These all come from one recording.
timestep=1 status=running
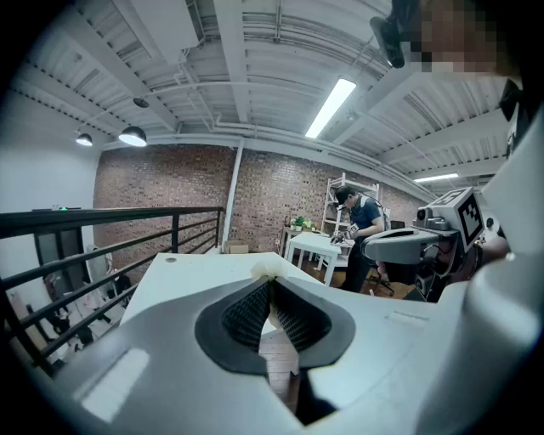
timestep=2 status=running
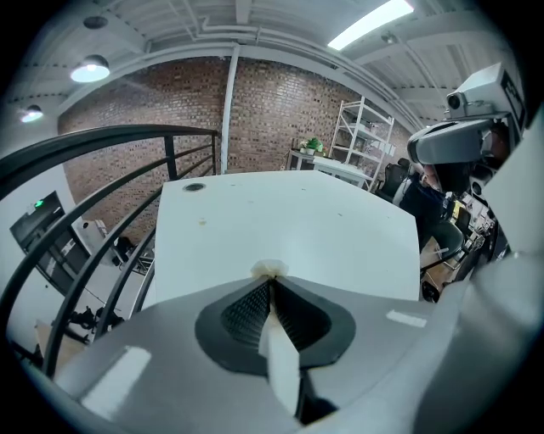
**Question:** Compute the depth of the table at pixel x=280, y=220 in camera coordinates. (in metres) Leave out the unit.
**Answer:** 0.25

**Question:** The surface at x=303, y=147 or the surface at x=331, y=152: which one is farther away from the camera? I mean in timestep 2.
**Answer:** surface at x=331, y=152

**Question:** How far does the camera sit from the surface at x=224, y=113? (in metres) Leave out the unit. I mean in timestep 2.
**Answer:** 1.79

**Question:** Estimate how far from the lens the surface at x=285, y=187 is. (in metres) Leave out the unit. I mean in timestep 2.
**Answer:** 0.42

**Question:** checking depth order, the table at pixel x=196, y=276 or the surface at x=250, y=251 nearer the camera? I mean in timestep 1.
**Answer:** table at pixel x=196, y=276

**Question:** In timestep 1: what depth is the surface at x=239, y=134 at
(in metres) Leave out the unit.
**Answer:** 2.61

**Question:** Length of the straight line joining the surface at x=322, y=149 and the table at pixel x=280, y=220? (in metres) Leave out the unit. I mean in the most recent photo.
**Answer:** 2.39

